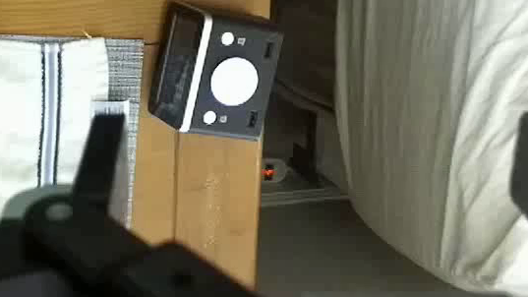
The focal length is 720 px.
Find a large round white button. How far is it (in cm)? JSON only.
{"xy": [233, 83], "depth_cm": 57.4}
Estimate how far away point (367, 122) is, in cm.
95.9
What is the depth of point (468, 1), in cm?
76.3
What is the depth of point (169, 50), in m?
0.606
